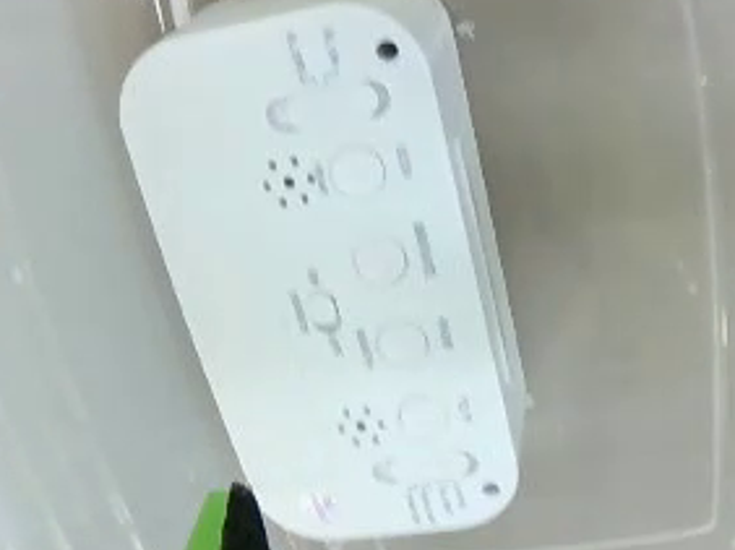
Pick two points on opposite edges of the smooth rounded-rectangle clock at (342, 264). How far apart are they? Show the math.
Physical span: about 7.3 cm
Edges: (178, 301), (491, 232)
Span in the image = sqrt((491 - 178)^2 + (301 - 232)^2) = 321 px
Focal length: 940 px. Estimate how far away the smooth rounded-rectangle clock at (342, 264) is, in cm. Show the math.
Distance = focal length * physical span / span in the image = 940 * 7.3 / 321 = 21.4 cm
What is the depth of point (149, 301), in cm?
24.2
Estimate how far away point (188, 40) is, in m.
0.18
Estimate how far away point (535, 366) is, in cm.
27.3
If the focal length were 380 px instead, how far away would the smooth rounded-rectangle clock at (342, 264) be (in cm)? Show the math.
Distance = focal length * physical span / span in the image = 380 * 7.3 / 321 = 8.6 cm
